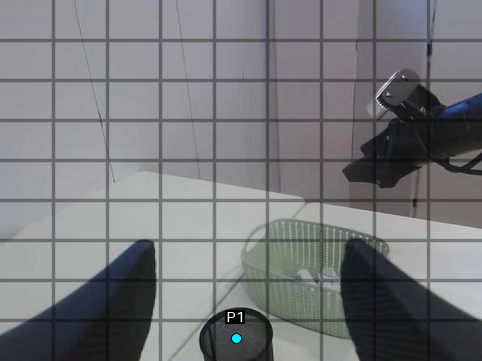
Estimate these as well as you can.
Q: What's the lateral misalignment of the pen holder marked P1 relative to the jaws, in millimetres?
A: left: 11
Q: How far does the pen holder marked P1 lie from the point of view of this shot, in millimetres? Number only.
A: 463
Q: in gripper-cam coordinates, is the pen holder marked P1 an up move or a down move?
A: down
